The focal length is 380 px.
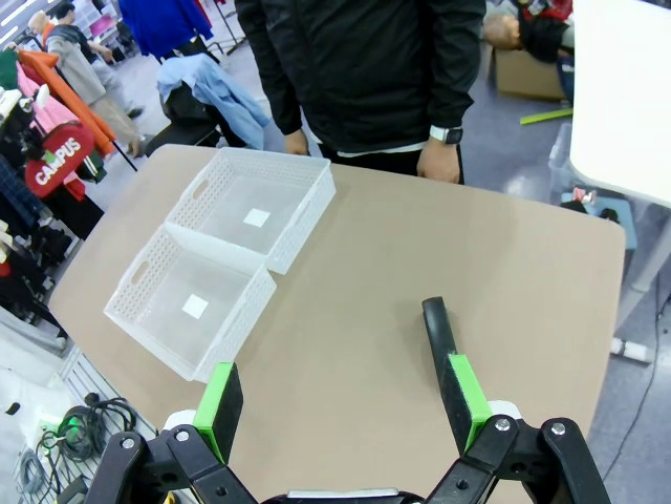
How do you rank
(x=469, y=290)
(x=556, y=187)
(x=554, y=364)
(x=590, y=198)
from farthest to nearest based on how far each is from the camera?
(x=556, y=187) > (x=590, y=198) > (x=469, y=290) > (x=554, y=364)

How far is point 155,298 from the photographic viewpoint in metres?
0.702

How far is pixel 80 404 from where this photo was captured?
0.782 m

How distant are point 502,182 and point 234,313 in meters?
1.584

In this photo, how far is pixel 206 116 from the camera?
2160mm

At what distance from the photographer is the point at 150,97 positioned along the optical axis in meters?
3.542

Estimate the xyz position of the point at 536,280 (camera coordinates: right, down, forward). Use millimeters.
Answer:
(284, 30, 490)

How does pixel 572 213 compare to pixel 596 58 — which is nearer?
pixel 572 213

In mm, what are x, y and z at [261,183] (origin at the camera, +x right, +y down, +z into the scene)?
(-158, -161, 783)

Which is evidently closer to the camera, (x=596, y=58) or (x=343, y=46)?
(x=343, y=46)

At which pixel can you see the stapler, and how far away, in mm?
(434, 326), 450 mm

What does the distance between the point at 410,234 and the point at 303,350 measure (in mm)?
245

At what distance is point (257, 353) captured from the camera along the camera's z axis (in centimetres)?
57.2

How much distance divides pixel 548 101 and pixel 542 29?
515mm

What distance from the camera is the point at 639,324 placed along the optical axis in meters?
1.136

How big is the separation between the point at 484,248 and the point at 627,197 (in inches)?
40.24

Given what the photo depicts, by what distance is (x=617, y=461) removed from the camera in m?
0.919

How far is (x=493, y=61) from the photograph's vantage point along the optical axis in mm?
2013
